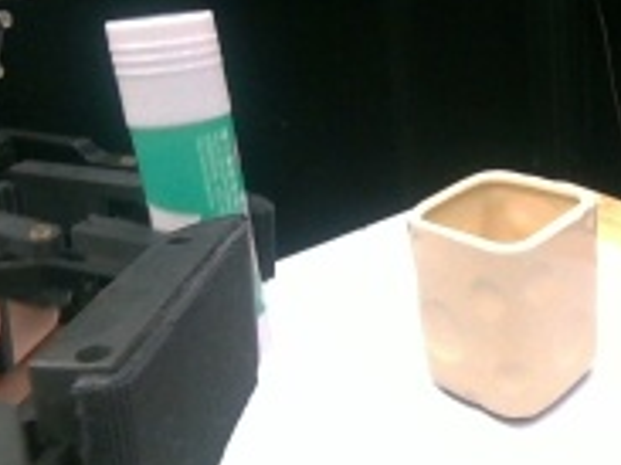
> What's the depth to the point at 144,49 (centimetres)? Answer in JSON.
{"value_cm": 18.7}
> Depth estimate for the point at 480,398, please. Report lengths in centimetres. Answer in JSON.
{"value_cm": 38.5}
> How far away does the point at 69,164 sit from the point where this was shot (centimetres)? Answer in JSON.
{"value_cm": 26.3}
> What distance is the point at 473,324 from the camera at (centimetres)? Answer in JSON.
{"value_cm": 36.3}
